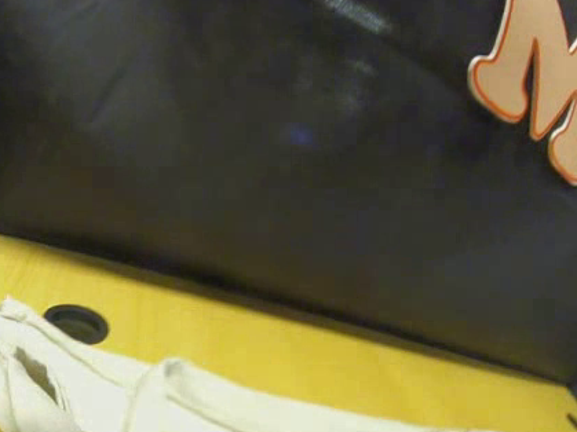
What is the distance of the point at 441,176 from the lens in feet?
1.43

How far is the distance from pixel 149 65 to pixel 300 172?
167 mm

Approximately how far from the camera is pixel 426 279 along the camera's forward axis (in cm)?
49.7

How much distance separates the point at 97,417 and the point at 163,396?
0.05m

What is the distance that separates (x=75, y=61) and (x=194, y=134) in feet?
0.40

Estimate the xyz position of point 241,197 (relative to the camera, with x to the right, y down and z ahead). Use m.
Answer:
(-0.042, -0.019, 0.408)

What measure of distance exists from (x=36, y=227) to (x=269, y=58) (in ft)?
0.92

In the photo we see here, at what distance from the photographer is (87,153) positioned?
1.159ft

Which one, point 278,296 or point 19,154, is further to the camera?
point 278,296

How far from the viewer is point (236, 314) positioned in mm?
446

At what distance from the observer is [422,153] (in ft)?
1.38

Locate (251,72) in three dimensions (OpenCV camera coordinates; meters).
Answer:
(-0.021, -0.136, 0.354)

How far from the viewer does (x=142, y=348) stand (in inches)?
12.74

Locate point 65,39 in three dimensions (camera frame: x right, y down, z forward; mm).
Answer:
(-157, -174, 302)

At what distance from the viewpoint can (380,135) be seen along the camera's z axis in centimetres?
40.4

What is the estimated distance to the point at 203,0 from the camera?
31.6cm

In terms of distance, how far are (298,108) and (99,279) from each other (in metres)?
0.26

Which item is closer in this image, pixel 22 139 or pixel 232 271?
pixel 22 139

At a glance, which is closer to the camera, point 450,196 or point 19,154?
point 19,154

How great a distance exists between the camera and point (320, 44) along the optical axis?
354 millimetres

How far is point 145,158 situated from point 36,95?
113 millimetres
